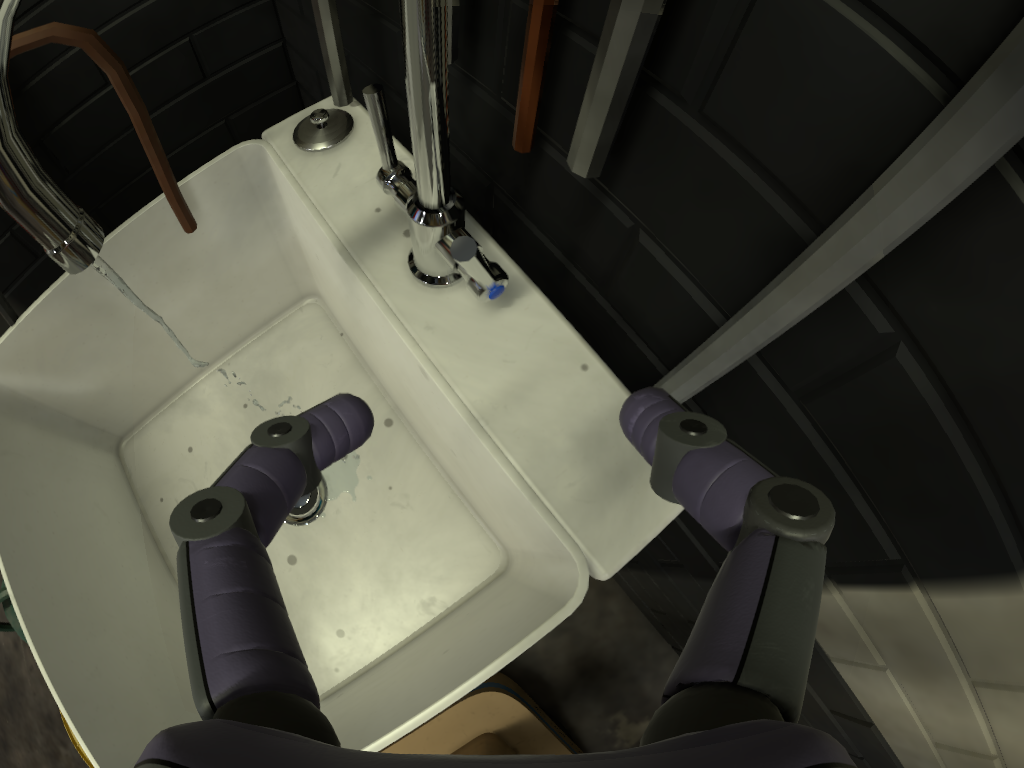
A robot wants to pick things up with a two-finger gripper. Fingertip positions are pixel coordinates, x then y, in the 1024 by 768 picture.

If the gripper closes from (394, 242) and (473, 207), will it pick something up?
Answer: Yes

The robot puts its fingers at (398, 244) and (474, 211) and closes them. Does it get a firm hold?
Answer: Yes

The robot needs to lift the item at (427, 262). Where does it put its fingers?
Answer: [[382, 251], [499, 229]]

